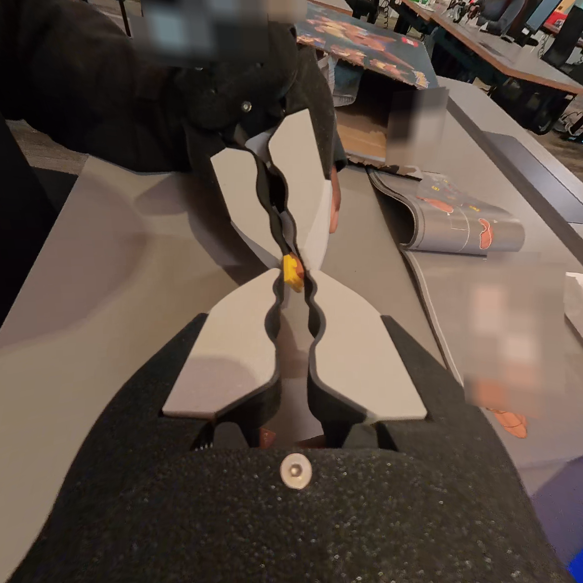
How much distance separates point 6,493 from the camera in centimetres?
12.4

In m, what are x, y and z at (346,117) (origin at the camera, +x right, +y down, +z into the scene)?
(0.085, -0.273, 0.409)

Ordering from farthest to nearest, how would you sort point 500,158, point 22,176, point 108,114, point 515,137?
point 515,137 > point 500,158 > point 108,114 > point 22,176

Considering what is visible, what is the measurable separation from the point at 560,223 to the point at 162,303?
527 millimetres

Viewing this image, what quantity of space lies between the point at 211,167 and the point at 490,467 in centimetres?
17.7

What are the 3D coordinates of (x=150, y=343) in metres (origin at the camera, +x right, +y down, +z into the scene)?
(-0.092, 0.034, 0.172)

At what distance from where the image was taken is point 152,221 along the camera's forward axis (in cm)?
22.6

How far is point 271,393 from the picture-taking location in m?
0.071

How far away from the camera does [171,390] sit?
69mm

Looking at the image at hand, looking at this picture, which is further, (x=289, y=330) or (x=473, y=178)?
(x=473, y=178)

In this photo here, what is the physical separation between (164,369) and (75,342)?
0.134 metres

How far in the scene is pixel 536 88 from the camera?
1819mm

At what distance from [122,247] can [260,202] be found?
0.422 ft

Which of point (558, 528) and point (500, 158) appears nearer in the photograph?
point (558, 528)

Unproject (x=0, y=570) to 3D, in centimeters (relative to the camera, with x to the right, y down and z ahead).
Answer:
(-12.1, 11.6, 11.1)

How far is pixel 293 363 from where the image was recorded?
0.604 feet

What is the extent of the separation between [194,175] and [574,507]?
0.399m

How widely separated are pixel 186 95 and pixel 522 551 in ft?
0.726

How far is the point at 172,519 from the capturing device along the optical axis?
4.4cm

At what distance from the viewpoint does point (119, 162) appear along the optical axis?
0.823 ft

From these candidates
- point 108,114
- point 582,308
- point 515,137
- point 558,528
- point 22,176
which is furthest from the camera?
point 515,137

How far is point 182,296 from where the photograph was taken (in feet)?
0.639
